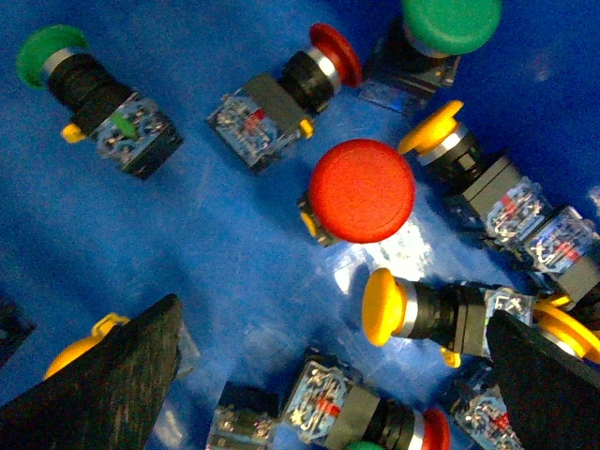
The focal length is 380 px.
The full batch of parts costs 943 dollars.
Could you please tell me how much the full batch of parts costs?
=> 943 dollars
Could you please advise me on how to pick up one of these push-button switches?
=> Grip the sides of its body gently
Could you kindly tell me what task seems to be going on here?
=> Picking up loose parts, it seems
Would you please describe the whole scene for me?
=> Several push-button switches with colored caps and dark bodies are scattered over a blue surface. Many are lying on their sides, showing the contact blocks at their backs. Dark gripper fingers reach in from the lower corners.
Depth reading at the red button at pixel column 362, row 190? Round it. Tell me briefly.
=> Approximately 0.13 m.
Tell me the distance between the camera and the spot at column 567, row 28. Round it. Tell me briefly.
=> Close to 0.13 m.
